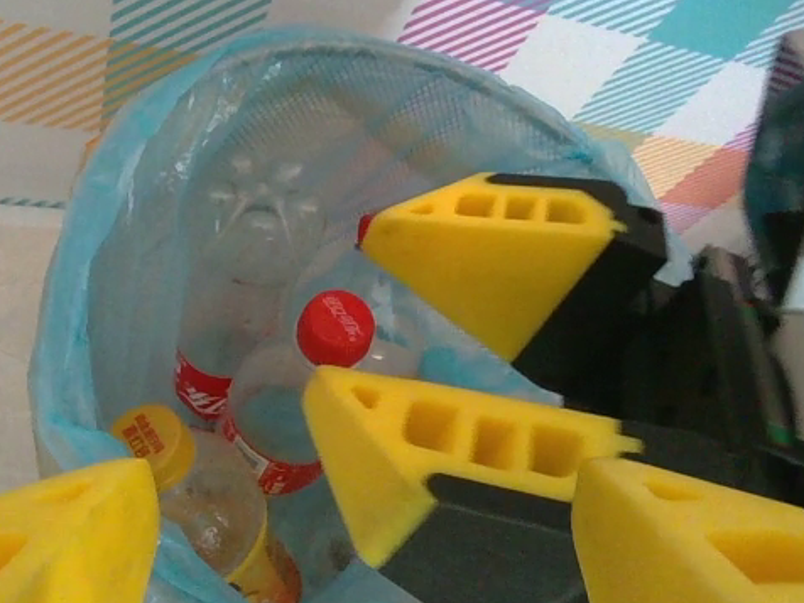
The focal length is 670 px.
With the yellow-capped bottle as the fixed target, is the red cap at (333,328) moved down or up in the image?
Down.
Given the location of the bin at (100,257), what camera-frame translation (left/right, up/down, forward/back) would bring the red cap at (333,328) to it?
68 millimeters to the left, 29 millimeters up, 62 millimeters back.
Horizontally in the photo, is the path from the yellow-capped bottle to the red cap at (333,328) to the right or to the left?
Right.
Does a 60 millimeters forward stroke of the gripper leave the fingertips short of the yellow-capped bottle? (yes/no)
Yes.
